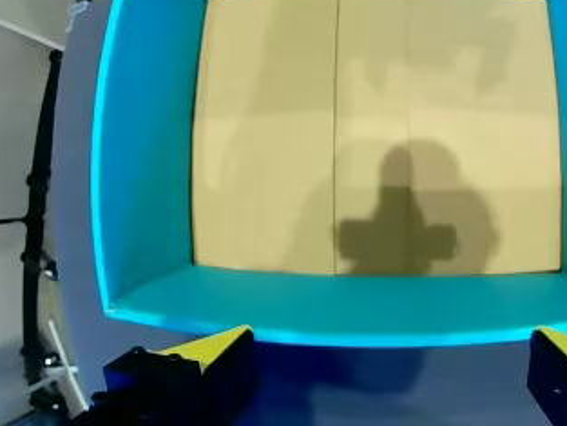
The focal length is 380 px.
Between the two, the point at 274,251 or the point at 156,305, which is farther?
the point at 274,251

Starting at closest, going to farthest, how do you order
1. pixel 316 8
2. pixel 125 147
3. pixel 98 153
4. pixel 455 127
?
1. pixel 98 153
2. pixel 125 147
3. pixel 455 127
4. pixel 316 8

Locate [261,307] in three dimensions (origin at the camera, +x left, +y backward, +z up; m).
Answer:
(0.017, -0.261, -0.064)

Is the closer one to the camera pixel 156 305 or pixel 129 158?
pixel 156 305

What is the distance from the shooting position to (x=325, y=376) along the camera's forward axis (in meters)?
0.360

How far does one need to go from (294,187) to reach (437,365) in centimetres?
21.7

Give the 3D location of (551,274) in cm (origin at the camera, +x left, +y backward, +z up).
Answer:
(-23.6, -28.1, -6.1)

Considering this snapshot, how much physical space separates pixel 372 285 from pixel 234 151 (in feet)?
0.584

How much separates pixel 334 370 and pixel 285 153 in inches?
8.45

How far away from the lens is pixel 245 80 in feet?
1.175

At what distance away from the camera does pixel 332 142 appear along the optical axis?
33.8 cm

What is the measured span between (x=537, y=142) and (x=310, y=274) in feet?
0.795

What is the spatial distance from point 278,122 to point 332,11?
0.119 meters

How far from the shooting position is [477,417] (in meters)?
0.320

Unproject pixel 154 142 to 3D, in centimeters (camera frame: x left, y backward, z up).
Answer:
(11.4, -31.7, 5.7)

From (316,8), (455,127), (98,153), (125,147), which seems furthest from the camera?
(316,8)

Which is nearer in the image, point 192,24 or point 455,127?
point 455,127

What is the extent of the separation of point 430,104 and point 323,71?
103mm

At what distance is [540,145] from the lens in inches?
11.20

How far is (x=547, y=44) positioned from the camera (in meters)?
0.273

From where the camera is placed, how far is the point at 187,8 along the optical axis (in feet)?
1.097

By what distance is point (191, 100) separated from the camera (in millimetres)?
372

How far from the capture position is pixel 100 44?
1.373 feet
